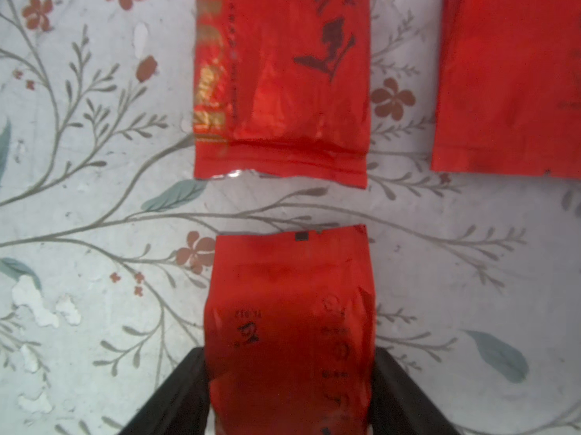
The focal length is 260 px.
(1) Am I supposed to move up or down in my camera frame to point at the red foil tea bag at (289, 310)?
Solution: Up in the wrist-cam view.
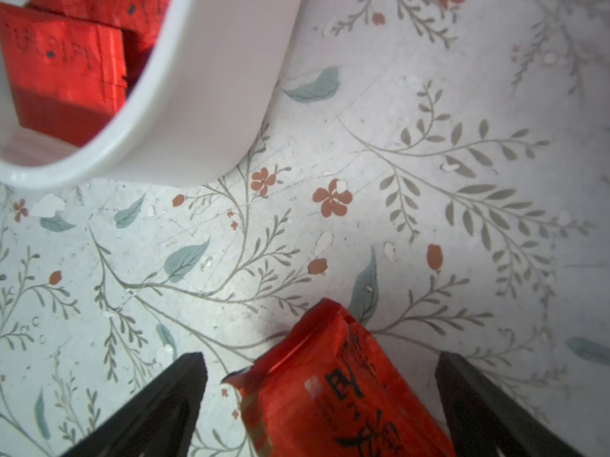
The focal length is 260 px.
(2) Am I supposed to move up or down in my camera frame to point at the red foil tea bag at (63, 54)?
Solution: Up in the wrist-cam view.
